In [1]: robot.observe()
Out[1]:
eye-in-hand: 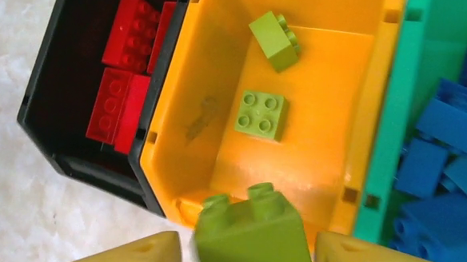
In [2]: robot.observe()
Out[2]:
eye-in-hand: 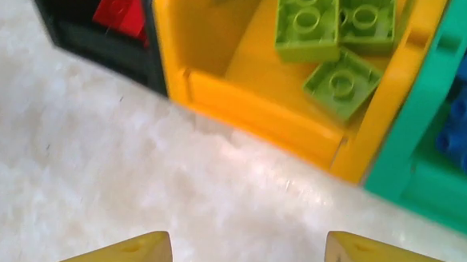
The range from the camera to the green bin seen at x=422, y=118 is 11 centimetres.
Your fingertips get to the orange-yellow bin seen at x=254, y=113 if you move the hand 0 centimetres to the right, 1 centimetre up and 8 centimetres forward.
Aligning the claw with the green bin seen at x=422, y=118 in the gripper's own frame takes 6 centimetres to the right and 3 centimetres up.
